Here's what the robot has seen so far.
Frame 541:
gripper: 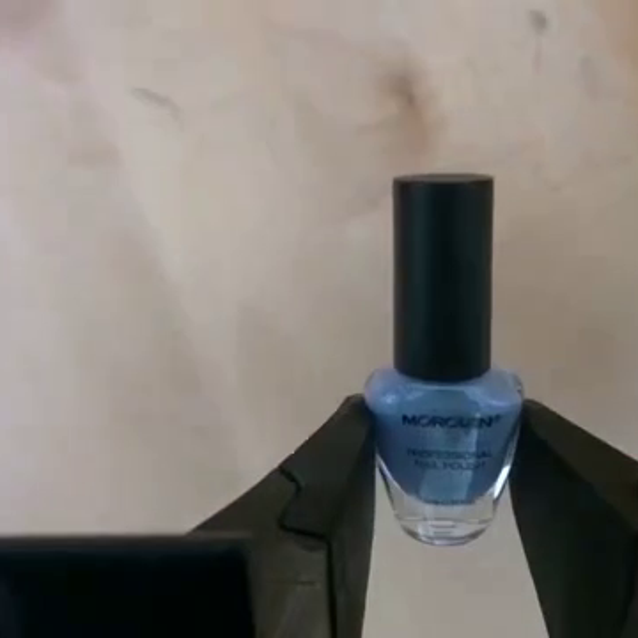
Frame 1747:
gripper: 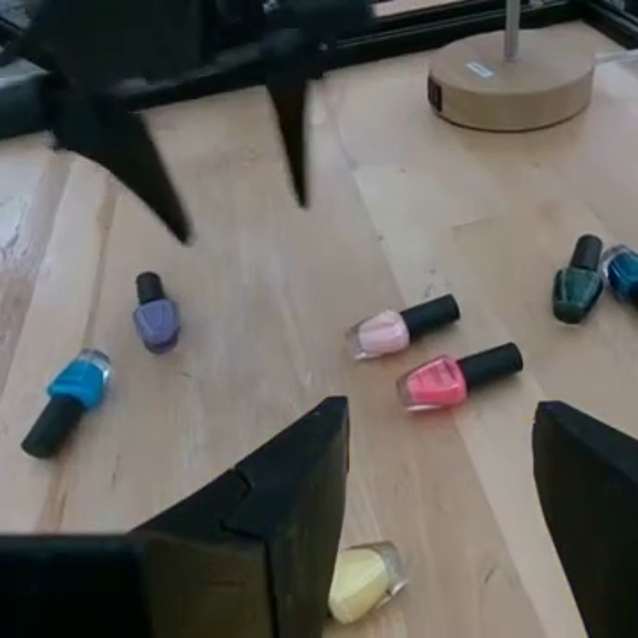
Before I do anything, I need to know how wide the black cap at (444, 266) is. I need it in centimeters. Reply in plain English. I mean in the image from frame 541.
I'd estimate 1.6 cm.
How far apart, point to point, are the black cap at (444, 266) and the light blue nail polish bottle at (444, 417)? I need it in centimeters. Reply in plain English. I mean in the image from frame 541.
Estimated: 2.4 cm.
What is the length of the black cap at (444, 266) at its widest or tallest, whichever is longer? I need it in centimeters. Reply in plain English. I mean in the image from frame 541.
It's 3.2 cm long.
